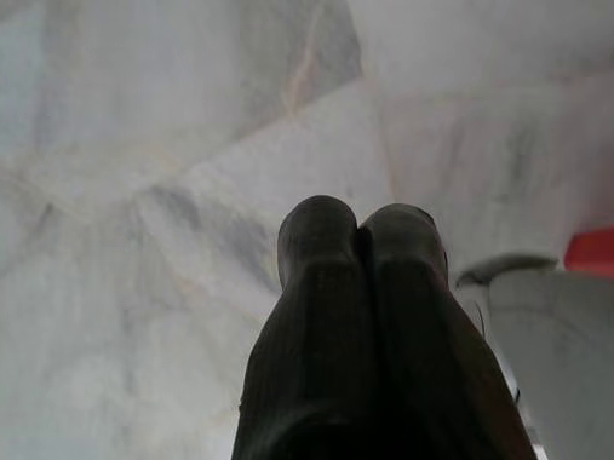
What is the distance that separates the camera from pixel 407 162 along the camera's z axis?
2.107ft

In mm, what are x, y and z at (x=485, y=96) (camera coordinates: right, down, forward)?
(232, -176, 632)

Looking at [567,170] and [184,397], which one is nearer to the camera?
[567,170]

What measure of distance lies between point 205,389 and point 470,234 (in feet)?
1.337

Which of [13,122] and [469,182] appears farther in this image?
[13,122]

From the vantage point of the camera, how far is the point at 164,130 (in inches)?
27.10

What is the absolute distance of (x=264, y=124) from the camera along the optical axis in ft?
2.195

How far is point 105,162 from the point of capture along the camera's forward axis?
0.699m

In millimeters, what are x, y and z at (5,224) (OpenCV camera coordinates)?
(-437, -8, 717)

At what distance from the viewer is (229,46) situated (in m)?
0.678

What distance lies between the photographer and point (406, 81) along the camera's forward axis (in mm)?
645

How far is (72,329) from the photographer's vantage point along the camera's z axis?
0.698 metres

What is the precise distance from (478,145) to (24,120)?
25.55 inches

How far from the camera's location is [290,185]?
2.173 feet

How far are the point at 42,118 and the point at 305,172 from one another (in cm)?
39.9

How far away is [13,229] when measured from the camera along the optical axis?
0.715 m

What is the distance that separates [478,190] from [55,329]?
0.612 meters

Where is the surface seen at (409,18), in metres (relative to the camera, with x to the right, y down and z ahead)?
(0.138, -0.285, 0.648)

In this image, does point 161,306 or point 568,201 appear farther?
point 161,306

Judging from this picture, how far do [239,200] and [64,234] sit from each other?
25.8cm

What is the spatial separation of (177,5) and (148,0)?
4.6 centimetres
